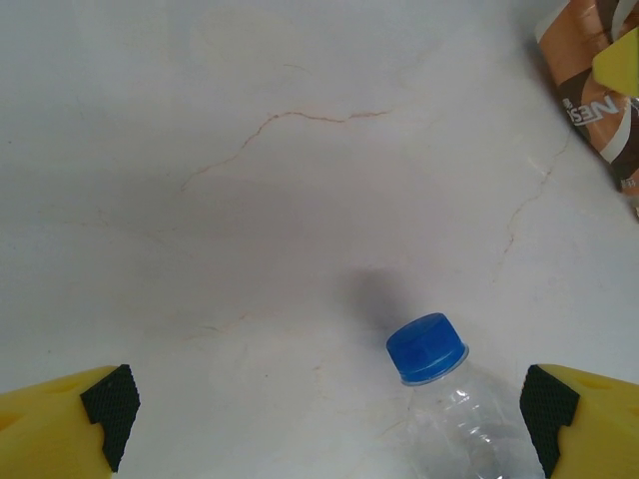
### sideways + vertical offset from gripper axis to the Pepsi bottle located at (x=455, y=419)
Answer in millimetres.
Right: 67 mm, down: 97 mm.

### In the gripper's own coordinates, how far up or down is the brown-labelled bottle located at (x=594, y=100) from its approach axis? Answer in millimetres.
Up: 44 mm.

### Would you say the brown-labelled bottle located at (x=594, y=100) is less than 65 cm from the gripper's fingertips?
Yes.

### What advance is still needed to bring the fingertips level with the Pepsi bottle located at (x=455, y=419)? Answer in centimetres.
7.0 cm.

